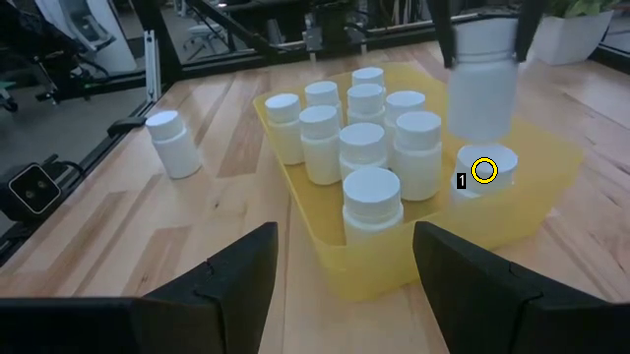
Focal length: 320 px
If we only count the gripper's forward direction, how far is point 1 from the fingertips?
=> About 90 mm.
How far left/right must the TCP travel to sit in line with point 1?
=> 93 mm right.
